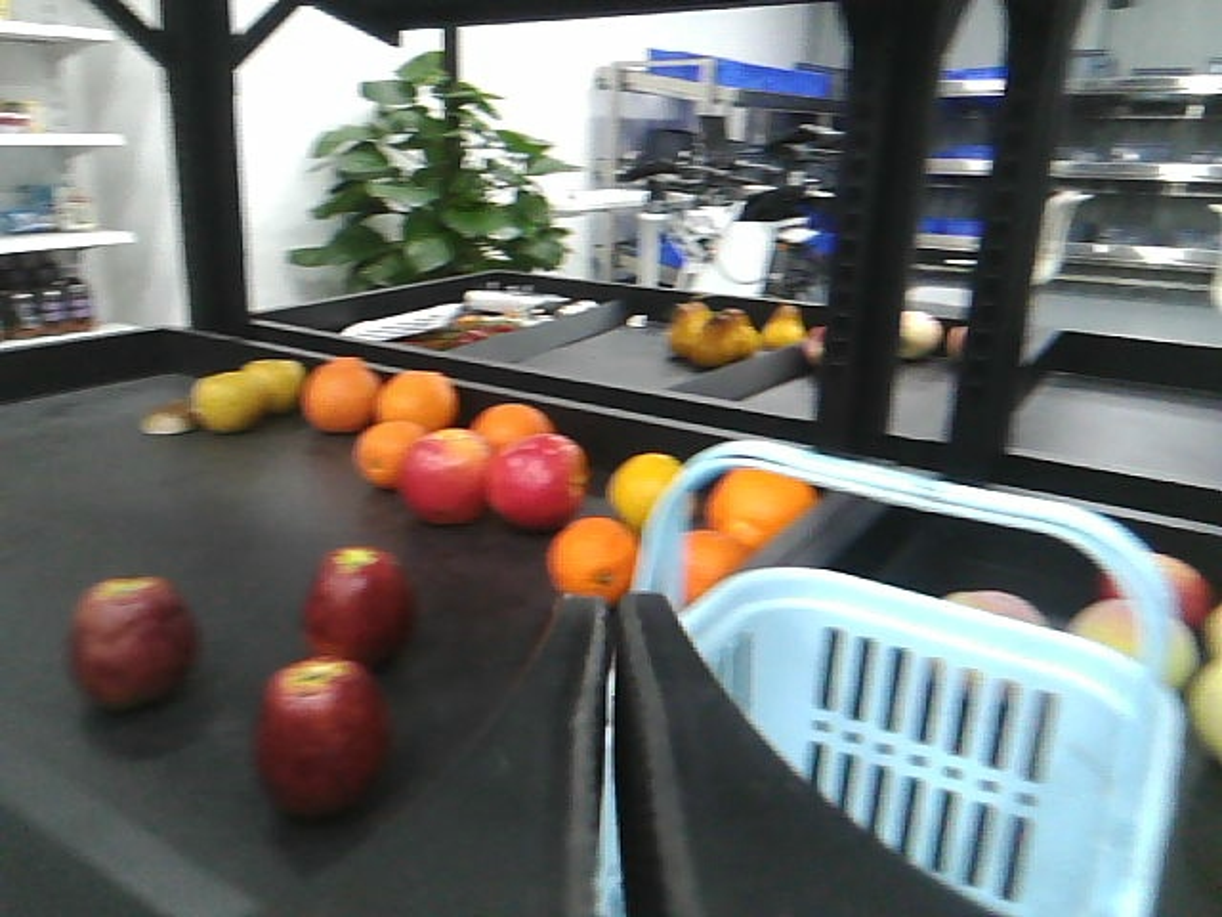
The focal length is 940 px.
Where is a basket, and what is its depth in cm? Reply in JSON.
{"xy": [1003, 749], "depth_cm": 43.6}
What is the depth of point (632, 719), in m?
0.094
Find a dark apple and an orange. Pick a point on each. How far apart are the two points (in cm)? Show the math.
Dark apple: pixel (325, 717), depth ≈ 48.9 cm
Orange: pixel (592, 553), depth ≈ 72.2 cm
Difference in the image plane ≈ 14.4 cm
Depth difference = 72.2 - 48.9 = 23.3 cm
Total distance = √(difference in the image plane² + depth difference²) = √(14.4² + 23.3²) = 27.4 cm
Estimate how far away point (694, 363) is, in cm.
155.8
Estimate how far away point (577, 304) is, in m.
1.897
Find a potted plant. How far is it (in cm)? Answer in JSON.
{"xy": [434, 195], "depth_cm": 283.5}
